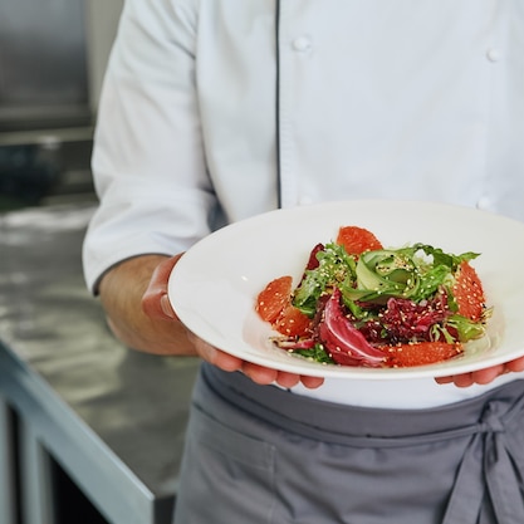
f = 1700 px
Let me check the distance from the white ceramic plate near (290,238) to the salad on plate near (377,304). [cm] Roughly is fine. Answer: 10 cm
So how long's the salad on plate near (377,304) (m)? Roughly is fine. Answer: 0.16 m
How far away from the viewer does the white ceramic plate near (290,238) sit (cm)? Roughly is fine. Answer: 126 cm
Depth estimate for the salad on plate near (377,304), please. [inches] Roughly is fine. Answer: 47 in
